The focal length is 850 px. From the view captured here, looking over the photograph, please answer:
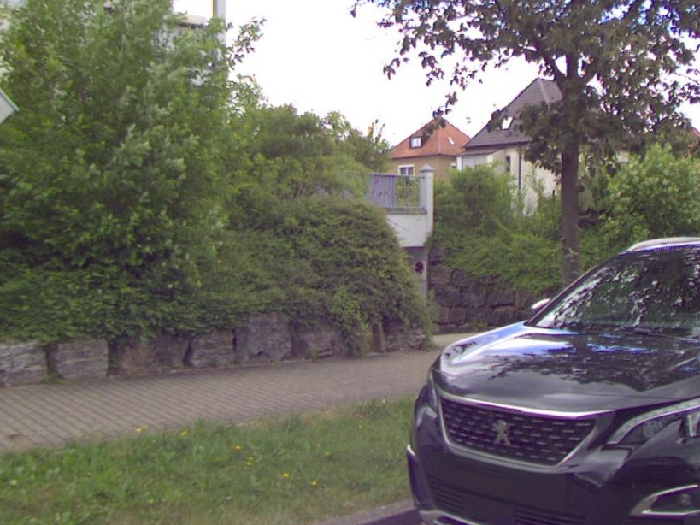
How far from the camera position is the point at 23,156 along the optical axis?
29.0 ft

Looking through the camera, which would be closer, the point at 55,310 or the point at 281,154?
the point at 55,310

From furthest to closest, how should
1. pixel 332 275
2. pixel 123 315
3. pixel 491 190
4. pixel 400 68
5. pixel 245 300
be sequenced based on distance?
pixel 491 190 > pixel 332 275 > pixel 245 300 > pixel 123 315 > pixel 400 68

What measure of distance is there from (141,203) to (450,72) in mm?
3322

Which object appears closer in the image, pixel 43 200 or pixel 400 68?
pixel 400 68

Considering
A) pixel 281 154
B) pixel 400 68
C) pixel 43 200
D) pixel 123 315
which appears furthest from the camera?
pixel 281 154

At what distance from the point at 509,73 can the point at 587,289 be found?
4.47m

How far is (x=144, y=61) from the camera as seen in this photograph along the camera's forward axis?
9.33 m

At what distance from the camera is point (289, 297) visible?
33.2 feet

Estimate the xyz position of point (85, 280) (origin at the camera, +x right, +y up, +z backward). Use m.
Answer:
(-2.68, -0.17, -8.52)

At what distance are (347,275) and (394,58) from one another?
3.57 m

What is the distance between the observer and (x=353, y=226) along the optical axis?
11.7m

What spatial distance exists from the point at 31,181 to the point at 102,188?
790mm

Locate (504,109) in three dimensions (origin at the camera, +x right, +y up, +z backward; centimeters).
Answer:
(147, 139, -803)

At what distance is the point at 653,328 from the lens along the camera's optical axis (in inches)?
168

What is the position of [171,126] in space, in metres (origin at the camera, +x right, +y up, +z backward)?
(-2.05, 1.50, -9.67)

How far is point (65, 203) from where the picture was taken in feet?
30.3

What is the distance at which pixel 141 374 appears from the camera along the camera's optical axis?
27.4ft

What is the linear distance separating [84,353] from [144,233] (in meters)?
1.34

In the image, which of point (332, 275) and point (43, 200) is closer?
point (43, 200)

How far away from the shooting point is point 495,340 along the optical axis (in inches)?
176

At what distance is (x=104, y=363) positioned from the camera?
27.2 ft

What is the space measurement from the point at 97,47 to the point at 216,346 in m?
3.26
